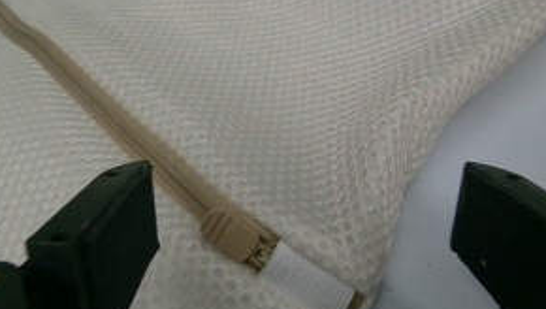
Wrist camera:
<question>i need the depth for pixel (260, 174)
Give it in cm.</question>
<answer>It's roughly 13.1cm from the lens.</answer>
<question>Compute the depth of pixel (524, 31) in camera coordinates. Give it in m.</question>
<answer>0.160m, roughly.</answer>
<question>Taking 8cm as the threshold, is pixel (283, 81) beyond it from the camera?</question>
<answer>Yes</answer>
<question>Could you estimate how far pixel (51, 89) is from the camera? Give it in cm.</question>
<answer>It's 16.7cm away.</answer>
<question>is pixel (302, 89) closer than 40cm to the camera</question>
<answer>Yes</answer>
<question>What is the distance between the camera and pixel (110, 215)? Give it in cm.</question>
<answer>Pixel (110, 215) sits about 7.2cm away.</answer>
